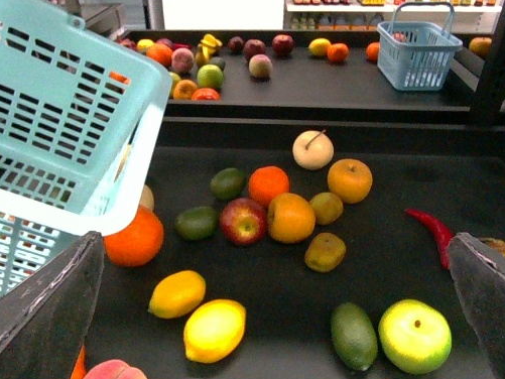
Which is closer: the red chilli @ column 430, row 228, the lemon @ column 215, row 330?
the lemon
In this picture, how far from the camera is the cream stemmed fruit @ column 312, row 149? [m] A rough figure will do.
0.88 m
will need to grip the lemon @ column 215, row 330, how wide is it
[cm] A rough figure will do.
8 cm
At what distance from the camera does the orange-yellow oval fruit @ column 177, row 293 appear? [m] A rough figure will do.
0.56 m
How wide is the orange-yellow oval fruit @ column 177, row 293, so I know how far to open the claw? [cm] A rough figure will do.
6 cm
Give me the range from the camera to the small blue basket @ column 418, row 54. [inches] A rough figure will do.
50 in
